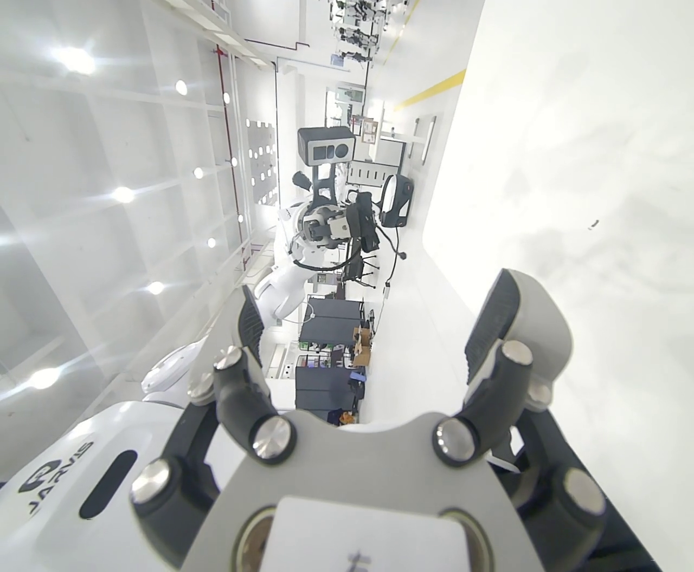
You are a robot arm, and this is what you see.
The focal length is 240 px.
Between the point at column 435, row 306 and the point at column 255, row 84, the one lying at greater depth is the point at column 255, row 84.
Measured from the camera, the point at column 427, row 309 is 2.4 m away.
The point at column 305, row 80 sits 6.9 m from the camera.
